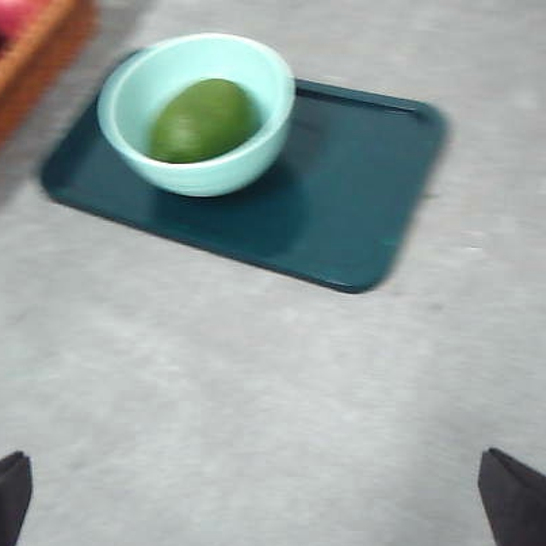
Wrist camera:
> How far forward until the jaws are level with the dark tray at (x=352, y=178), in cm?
32.1 centimeters
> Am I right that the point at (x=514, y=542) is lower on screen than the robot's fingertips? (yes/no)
yes
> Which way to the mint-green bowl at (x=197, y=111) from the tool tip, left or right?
left
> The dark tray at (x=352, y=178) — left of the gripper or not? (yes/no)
no
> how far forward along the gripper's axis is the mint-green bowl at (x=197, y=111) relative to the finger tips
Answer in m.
0.310 meters
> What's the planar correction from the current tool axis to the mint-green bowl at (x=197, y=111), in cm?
3.7 centimeters left and 5.7 centimeters up
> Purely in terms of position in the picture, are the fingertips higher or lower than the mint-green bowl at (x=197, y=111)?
lower
